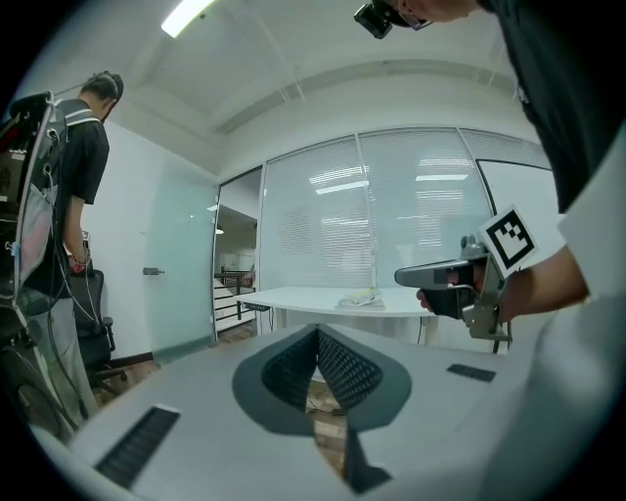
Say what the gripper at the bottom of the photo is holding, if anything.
Nothing
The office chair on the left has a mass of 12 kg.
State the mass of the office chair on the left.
The office chair on the left has a mass of 12 kg.
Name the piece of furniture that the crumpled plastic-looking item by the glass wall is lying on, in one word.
Table
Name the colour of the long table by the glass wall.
White
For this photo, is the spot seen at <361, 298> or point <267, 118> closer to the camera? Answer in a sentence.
Measured from the camera, the closer of the spot seen at <361, 298> and point <267, 118> is the spot seen at <361, 298>.
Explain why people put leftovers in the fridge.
The cold slows the growth of bacteria, so the food stays safe to eat for longer.
